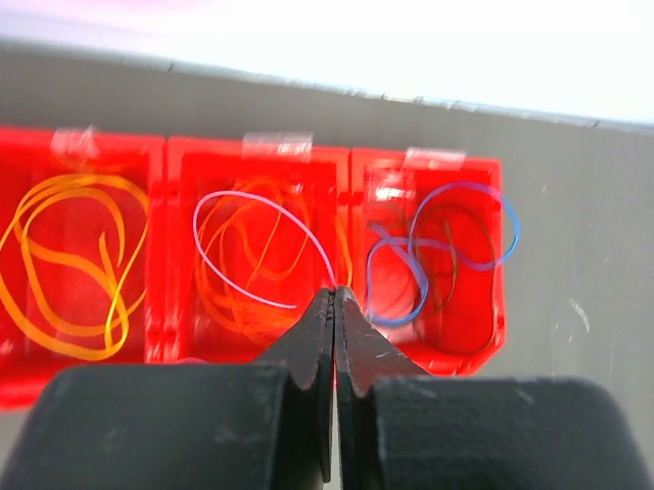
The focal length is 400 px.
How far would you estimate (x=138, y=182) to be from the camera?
0.996 ft

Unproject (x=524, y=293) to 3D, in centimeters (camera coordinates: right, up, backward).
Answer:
(19.2, -4.8, -39.6)

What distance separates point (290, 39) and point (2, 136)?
0.737 feet

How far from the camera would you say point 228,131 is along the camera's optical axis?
13.35 inches

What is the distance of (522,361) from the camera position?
392 mm

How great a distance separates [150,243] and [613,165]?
0.463 metres

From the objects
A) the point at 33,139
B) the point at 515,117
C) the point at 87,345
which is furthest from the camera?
the point at 515,117

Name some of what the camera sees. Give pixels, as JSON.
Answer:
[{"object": "pink cable", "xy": [257, 197]}]

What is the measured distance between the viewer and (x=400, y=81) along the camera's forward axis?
0.378 metres

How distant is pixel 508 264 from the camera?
39.3cm

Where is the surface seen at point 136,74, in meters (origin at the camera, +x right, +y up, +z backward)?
(-0.162, 0.142, -0.326)

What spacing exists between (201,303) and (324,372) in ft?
0.867

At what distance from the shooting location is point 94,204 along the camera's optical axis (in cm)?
31.0

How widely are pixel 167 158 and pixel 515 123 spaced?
33.5cm

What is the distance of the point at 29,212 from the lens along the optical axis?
0.967ft

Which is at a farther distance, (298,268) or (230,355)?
(298,268)

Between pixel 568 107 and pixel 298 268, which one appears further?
pixel 568 107

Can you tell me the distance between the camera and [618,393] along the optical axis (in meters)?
0.416
